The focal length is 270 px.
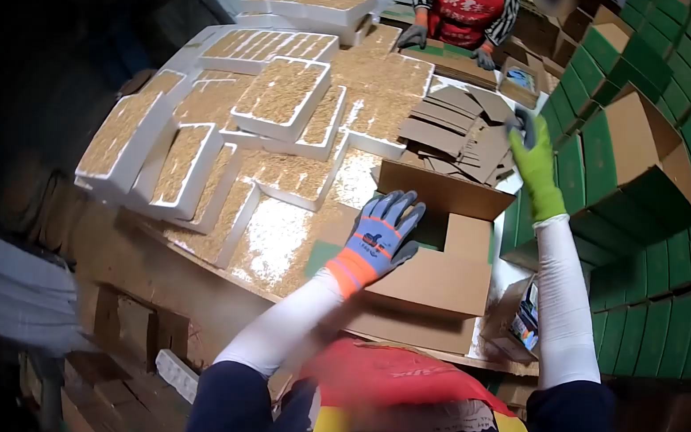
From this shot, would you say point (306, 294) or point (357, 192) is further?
point (357, 192)

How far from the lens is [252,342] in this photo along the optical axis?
0.32 m

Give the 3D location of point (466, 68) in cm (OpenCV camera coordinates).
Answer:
(50.1, -61.8, 93.0)

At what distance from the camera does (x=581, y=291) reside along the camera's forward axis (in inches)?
9.68

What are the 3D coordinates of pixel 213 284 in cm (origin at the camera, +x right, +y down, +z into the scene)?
(-93.3, 48.5, 171.2)

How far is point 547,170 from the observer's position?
309 mm

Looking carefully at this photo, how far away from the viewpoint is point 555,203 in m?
0.29

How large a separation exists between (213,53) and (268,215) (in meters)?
0.73

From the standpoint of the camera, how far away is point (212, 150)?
0.60 meters

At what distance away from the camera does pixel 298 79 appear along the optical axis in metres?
0.64

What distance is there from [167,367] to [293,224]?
95.3 cm

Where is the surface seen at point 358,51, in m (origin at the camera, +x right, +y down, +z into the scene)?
(0.048, -0.638, 0.915)

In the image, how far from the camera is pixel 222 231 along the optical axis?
632mm

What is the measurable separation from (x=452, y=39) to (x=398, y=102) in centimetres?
65.9

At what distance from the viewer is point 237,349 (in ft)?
1.01

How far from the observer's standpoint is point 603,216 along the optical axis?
1.134 feet

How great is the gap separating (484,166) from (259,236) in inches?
25.29

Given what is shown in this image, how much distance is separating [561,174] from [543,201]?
259 mm

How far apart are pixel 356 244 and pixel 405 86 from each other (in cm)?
65.7
